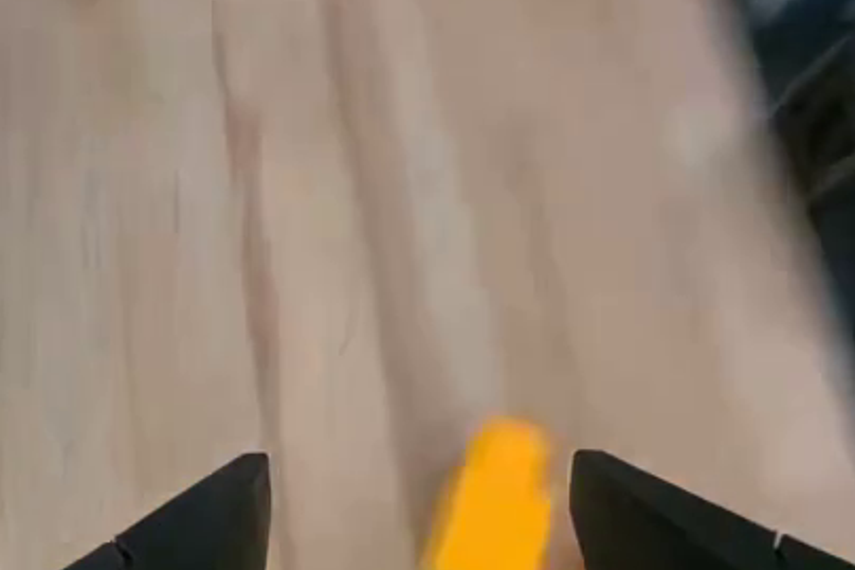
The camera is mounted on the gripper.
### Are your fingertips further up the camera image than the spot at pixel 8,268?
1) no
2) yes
1)

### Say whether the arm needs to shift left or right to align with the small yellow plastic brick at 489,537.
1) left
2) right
2)

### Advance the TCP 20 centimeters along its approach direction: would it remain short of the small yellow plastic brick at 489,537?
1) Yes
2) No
2)

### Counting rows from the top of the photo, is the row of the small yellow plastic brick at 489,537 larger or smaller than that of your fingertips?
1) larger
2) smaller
1)

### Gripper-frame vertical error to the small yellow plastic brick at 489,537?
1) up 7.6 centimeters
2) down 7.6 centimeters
2)

